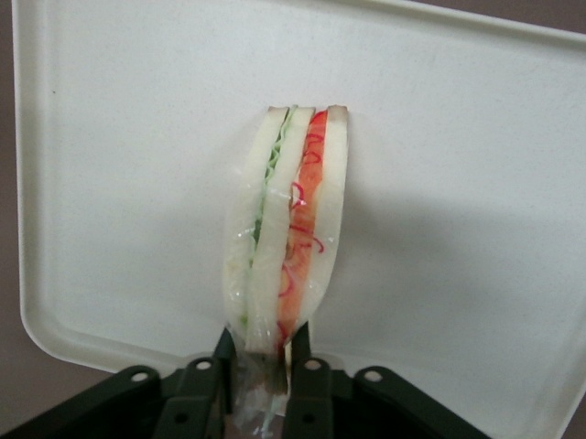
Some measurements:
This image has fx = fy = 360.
### What's nearer the camera in this picture, the surface at (x=467, y=294) or the surface at (x=17, y=373)?
the surface at (x=467, y=294)

### What's the spatial distance between the surface at (x=235, y=240) and the surface at (x=390, y=25) in inches? No need to be exact.
6 inches

### closest to cam between the surface at (x=235, y=240) and the surface at (x=390, y=25)?
the surface at (x=235, y=240)

